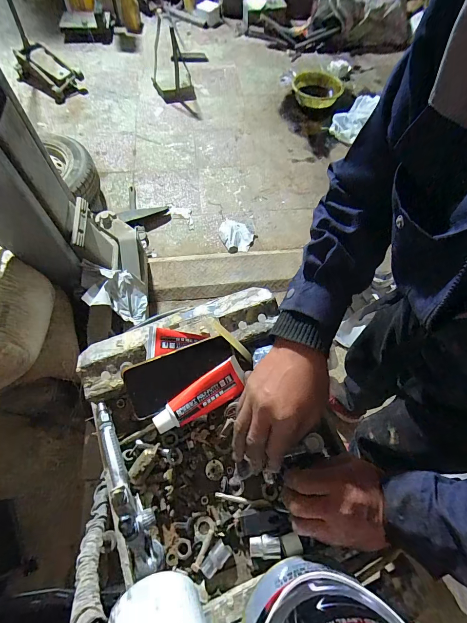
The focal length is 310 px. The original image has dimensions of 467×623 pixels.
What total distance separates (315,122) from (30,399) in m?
2.310

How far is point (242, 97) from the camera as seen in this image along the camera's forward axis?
2.252 meters

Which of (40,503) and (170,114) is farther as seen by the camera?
(170,114)

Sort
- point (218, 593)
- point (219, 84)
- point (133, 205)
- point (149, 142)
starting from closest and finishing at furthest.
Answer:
point (218, 593), point (133, 205), point (149, 142), point (219, 84)

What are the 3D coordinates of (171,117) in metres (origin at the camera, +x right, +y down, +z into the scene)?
(-0.445, -1.390, 2.199)

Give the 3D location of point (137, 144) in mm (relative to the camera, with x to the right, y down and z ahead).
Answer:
(-642, -1123, 2060)

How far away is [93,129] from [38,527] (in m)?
2.321

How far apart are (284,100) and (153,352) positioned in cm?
238.3

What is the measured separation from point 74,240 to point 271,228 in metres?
1.006

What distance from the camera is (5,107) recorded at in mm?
893

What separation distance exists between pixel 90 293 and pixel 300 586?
3.569 ft

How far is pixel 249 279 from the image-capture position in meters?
1.571

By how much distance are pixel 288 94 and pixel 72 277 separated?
2036 millimetres

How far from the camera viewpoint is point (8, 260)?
1.090 meters

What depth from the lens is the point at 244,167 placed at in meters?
1.904

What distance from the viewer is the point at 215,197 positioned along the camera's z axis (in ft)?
6.049

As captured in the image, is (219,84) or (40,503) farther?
(219,84)

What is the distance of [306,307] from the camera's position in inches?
14.63

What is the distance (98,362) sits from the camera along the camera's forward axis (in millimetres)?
454

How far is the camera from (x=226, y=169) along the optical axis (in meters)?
1.924

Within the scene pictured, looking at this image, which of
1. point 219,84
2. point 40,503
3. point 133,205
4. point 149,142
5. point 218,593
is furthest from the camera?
point 219,84

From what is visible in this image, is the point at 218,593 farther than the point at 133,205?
No

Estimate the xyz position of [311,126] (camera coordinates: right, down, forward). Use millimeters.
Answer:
(538, -1275, 2112)
